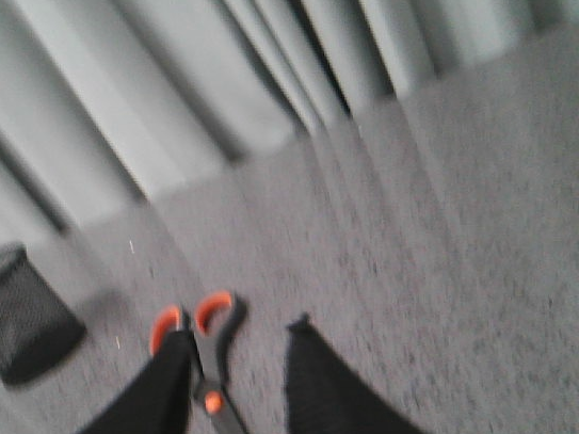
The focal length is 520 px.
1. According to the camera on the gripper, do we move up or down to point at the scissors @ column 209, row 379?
down
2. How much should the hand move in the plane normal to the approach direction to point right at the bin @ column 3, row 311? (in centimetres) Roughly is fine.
19 centimetres to the left; 15 centimetres down
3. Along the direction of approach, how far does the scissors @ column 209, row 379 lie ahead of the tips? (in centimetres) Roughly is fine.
roughly 18 centimetres
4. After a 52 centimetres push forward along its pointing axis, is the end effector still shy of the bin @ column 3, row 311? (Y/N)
N
